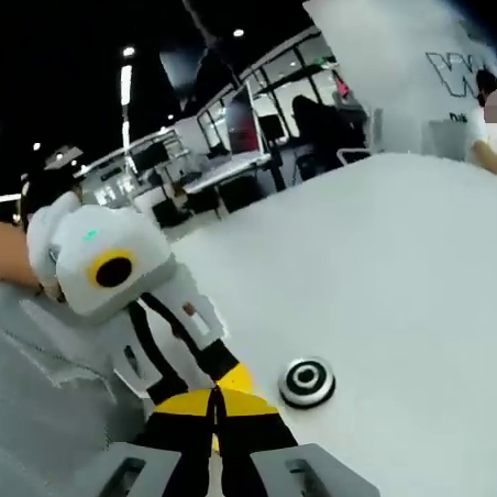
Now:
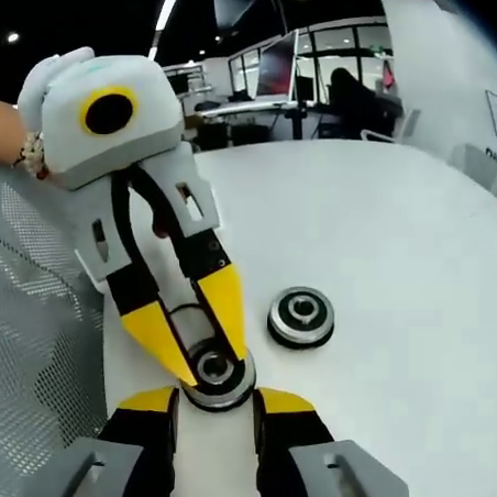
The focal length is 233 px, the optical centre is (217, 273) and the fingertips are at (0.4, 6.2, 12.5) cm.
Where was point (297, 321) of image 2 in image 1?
[302, 388]
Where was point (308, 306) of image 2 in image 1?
[309, 373]
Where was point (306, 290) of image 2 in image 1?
[306, 360]
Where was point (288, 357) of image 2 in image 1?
[301, 417]
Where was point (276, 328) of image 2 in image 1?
[287, 397]
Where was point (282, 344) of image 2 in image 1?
[294, 407]
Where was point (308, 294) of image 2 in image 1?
[308, 362]
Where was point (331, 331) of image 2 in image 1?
[333, 386]
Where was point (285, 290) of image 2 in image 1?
[289, 365]
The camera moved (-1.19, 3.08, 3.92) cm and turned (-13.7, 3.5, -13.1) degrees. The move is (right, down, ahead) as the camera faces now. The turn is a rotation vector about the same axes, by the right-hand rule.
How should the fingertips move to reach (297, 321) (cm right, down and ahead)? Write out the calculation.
Match in image 1: (302, 388)
Lens distortion: too large to triangulate
Depth by eye ~ 13.2 cm
Right of the camera ~ 4.8 cm
Down from the camera ~ 2.9 cm
From the fingertips = (right, down, depth) - fingertips = (4.8, 2.9, 13.2) - (0.4, 6.2, 12.5) = (4.4, -3.3, 0.7) cm
Between the fingers? no
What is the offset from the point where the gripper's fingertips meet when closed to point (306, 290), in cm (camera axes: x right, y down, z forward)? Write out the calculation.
Match in image 1: (306, 360)
Lens distortion: significant, but it mostly cancels in the depth
Without the rotation = (306, 360) rotated by (13.7, -3.5, 13.1) degrees = (271, 315)
Disparity in x = 271 - 306 = -35 px
Pixels from centre = 271 - 217 = 54 px
Depth = (focal length * move right - pixels from centre * move ahead) / disparity = (233 * (-1.19) - 54 * 3.92) / (-35) = (-277.27 - 211.68) / (-35) = -488.95 / (-35) = 14.0 cm
Right of the camera ~ 5.6 cm
Down from the camera ~ 1.1 cm
From the fingertips = (right, down, depth) - fingertips = (5.6, 1.1, 14.0) - (0.4, 6.2, 12.5) = (5.2, -5.1, 1.5) cm
Between the fingers? no
